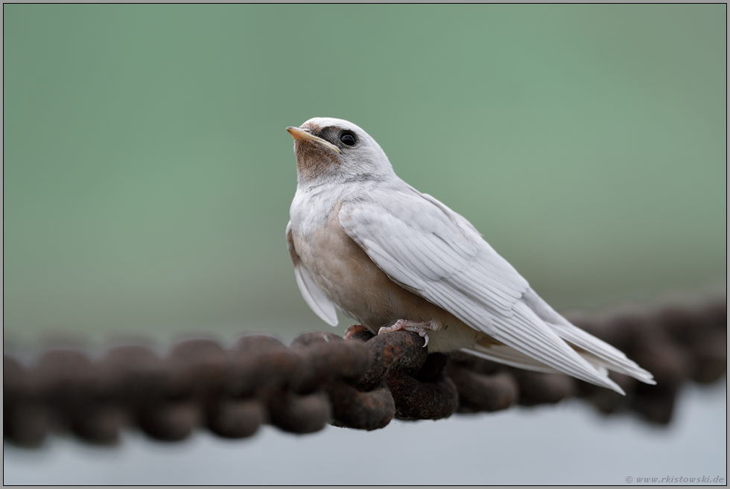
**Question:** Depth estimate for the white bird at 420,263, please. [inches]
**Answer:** 11.4 inches

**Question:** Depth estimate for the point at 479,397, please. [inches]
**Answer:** 11.7 inches

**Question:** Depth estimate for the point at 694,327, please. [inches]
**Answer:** 13.5 inches

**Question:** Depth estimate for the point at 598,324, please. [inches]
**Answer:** 13.2 inches

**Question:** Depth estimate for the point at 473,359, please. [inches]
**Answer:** 12.4 inches

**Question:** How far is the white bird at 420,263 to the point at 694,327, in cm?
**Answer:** 12.2 centimetres

